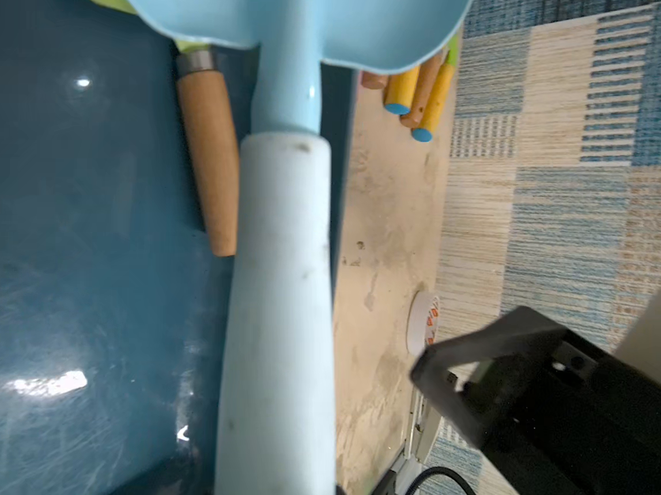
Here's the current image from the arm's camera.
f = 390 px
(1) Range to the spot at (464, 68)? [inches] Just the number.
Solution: 28.4
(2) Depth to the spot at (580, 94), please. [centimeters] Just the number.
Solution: 64.2
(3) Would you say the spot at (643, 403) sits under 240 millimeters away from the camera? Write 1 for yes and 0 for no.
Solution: 1
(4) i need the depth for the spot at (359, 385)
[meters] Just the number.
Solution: 0.436
